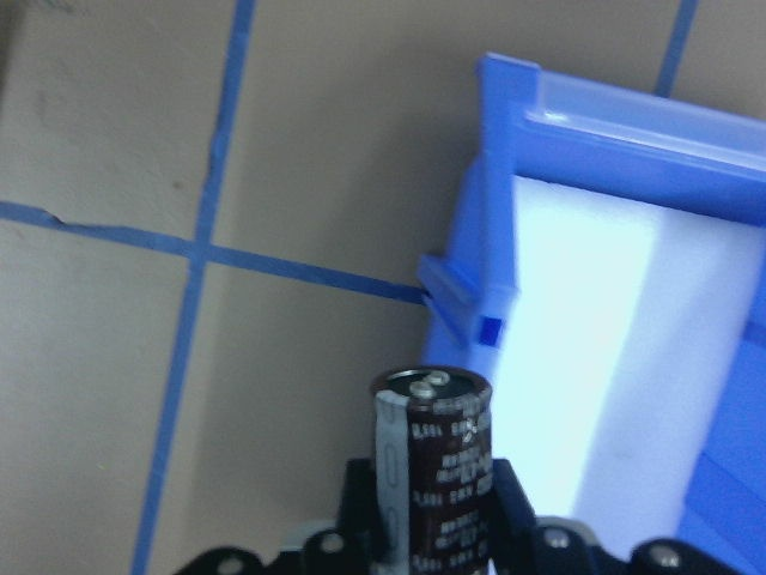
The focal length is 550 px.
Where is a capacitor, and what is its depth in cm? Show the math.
Pixel: (432, 460)
Edge pixels: (376, 471), (491, 470)
Span in pixels = sqrt((491 - 376)^2 + (471 - 470)^2) = 115 px
True span: about 2.8 cm
Distance = focal length * true span / span in pixels = 550 * 2.8 / 115 = 13.4 cm
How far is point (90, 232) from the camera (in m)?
0.303
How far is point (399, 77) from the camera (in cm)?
30.0
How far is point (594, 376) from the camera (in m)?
0.348
